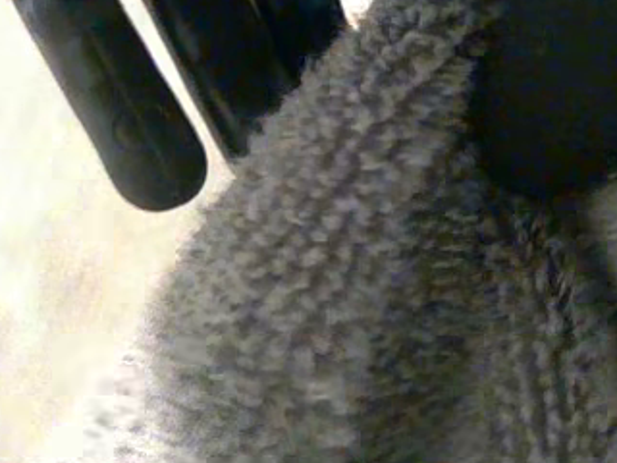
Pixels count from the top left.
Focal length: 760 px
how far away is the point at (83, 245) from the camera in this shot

20.4 inches.

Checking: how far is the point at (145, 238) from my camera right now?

20.4 inches.

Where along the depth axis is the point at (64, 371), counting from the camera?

20.5 inches.

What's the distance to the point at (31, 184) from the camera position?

20.2 inches.

